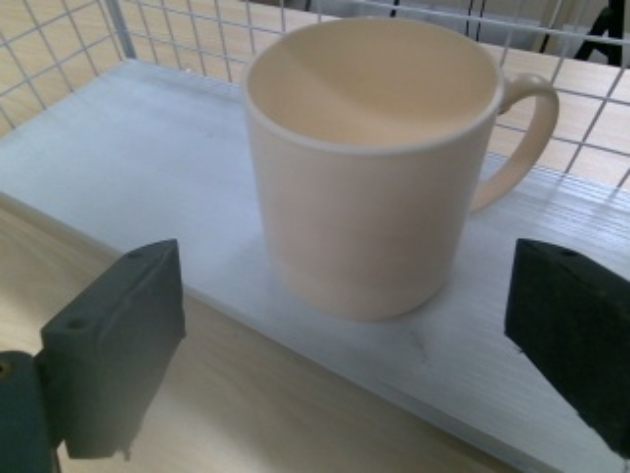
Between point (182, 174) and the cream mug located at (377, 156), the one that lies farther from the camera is point (182, 174).
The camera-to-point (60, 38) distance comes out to 41.6 cm.
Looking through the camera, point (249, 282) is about 19.6 cm away.
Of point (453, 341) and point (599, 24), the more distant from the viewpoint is point (599, 24).
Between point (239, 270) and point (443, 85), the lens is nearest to point (443, 85).
